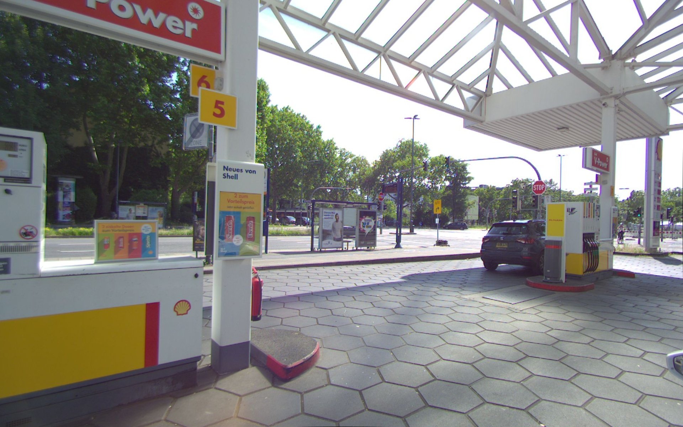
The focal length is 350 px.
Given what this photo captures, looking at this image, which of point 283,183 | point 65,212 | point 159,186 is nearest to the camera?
point 65,212

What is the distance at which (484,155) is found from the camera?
25.8 m

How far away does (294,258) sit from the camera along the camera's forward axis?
39.2 feet

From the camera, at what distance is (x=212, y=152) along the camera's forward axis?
10.8ft

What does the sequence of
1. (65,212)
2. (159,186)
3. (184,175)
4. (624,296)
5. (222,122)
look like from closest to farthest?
(222,122), (624,296), (65,212), (159,186), (184,175)

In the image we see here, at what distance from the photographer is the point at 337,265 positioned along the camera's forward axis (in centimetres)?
1001

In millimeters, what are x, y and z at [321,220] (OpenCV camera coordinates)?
(-1059, 173, 16474)

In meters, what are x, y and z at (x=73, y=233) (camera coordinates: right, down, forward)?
(-15.13, 0.93, 19.59)

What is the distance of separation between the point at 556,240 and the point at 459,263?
428 centimetres

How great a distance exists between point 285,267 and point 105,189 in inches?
1462

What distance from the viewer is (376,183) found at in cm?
7681

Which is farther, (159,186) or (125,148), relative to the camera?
(125,148)

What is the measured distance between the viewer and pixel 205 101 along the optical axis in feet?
9.99

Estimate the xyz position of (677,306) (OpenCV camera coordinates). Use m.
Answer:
(5.88, 1.54, 6.17)

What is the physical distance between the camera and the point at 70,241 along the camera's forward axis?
17.1 metres

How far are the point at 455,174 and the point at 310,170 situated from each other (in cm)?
3117

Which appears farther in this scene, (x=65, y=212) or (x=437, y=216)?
(x=437, y=216)

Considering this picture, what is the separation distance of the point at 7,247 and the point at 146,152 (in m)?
46.3

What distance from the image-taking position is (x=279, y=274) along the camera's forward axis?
27.1ft

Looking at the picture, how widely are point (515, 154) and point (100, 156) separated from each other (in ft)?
139

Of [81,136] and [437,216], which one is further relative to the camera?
[437,216]

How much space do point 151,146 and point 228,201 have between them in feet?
152

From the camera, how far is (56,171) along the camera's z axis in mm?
30924
